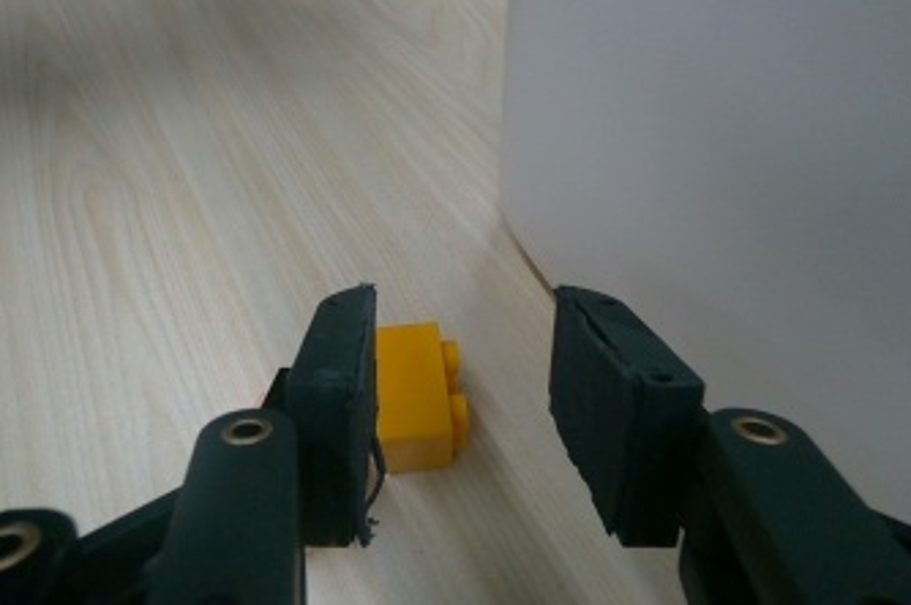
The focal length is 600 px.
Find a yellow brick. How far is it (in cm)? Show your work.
Pixel: (421, 399)
Endpoints: (424, 322), (424, 470)
Size in pixels = 470 - 322 = 148 px
Physical size ≈ 4.0 cm
Depth = focal length * physical size / size in pixels = 600 * 4.0 / 148 = 16.2 cm
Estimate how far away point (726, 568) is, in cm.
6.4
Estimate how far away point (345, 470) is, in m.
0.075
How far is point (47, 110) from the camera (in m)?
0.265
